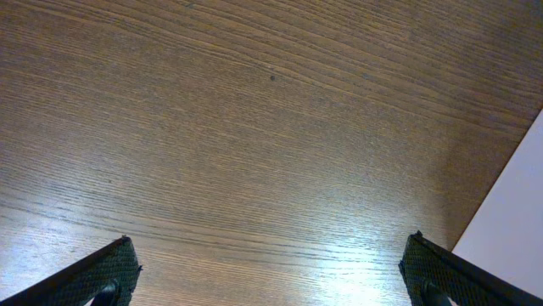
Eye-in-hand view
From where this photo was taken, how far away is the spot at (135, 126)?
210 millimeters
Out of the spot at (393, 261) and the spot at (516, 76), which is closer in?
the spot at (516, 76)
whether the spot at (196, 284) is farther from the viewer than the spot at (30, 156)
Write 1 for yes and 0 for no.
1
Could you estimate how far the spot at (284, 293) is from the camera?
273 millimeters
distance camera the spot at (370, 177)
240 millimeters
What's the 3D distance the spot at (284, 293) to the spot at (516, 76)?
280 millimeters
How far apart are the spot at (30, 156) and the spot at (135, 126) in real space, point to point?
86 millimeters
